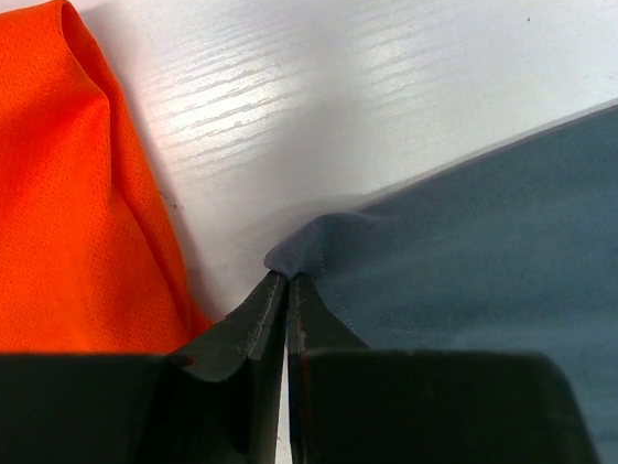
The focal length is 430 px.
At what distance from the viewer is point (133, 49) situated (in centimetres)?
13.4

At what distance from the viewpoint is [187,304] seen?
0.152 meters

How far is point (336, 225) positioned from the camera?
14.9cm

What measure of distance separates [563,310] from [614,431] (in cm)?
6.4

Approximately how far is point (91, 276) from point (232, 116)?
67 millimetres

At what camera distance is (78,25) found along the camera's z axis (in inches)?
4.60

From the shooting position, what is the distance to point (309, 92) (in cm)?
13.8

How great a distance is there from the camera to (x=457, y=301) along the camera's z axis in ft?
0.509

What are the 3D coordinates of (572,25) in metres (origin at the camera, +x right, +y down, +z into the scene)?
(0.080, -0.063, 0.130)

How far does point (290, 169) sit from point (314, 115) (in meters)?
0.020

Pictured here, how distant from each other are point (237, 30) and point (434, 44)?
0.200 feet

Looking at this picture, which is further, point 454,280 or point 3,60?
point 454,280

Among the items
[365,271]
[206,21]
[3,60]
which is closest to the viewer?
[3,60]

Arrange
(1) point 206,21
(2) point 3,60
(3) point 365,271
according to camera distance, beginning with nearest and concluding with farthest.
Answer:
(2) point 3,60, (1) point 206,21, (3) point 365,271

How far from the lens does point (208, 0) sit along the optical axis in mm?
129

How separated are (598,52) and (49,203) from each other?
17.6 centimetres

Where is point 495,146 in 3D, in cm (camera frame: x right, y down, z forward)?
(6.2, -2.8, 14.2)

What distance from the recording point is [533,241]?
0.148 m

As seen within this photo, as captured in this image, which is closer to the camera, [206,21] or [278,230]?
[206,21]

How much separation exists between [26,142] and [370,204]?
108mm

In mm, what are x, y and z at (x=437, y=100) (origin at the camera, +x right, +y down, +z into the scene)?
(41, -42, 138)

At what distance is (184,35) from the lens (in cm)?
13.2
